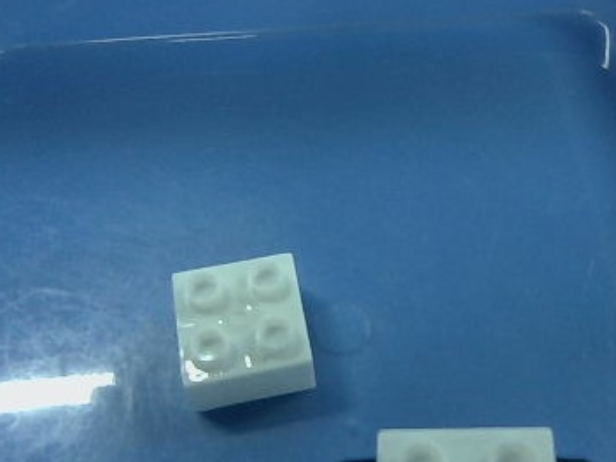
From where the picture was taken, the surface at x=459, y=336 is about 22 centimetres away.
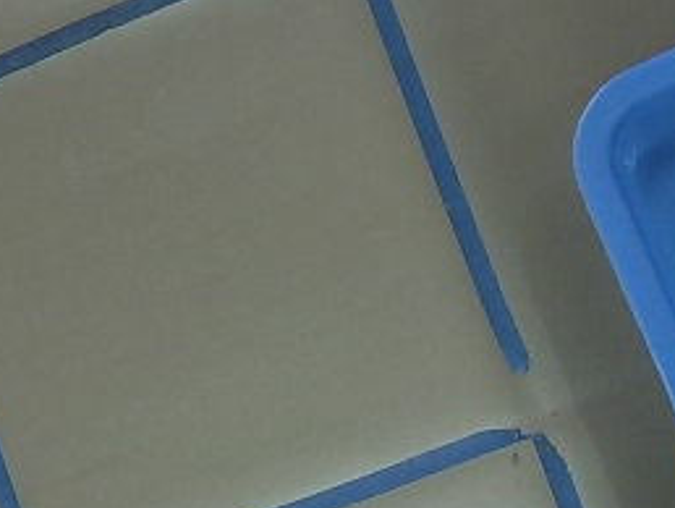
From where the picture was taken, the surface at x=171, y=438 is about 55 centimetres away.
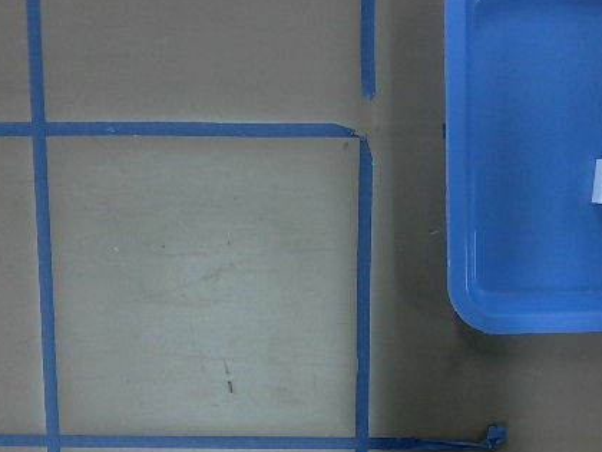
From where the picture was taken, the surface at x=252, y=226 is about 50 centimetres away.
